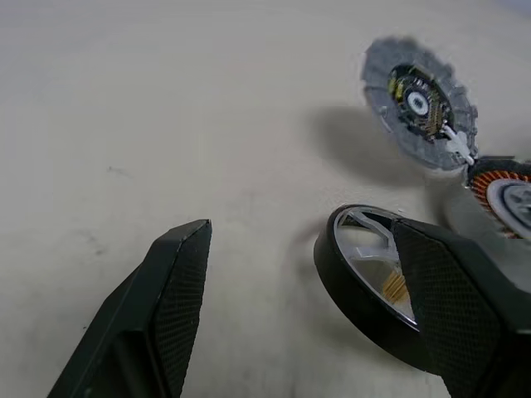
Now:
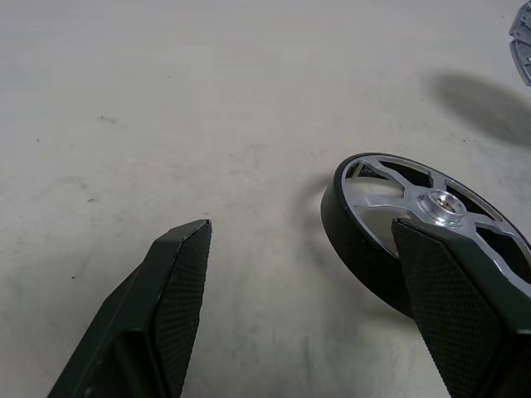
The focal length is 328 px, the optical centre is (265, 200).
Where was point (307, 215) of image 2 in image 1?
[298, 262]
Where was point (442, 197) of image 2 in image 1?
hidden
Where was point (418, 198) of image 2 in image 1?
hidden
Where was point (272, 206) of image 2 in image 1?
[265, 253]
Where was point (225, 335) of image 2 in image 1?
[220, 380]
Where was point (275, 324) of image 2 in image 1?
[267, 369]
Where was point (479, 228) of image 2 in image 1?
hidden
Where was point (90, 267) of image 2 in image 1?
hidden
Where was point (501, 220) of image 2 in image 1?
hidden
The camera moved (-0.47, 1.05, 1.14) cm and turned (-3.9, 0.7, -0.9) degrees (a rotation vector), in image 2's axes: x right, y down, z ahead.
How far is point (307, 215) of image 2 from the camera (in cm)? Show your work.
Same point in image 1: (298, 262)
Lens distortion: small
Corrected for the turn = (298, 262) rotated by (3.9, -0.7, 0.9) degrees = (293, 240)
Disparity in y = 240 - 215 = 25 px
Pixels from centre = 240 - 200 = 40 px
Depth = (focal length * move down - pixels from centre * move ahead) / disparity = (328 * 1.05 - 40 * 1.14) / 25 = (344.4 - 45.6) / 25 = 298.8 / 25 = 12.0 cm
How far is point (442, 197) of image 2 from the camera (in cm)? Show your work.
Same point in image 1: hidden, so can't triangulate
Estimated depth: about 12.6 cm
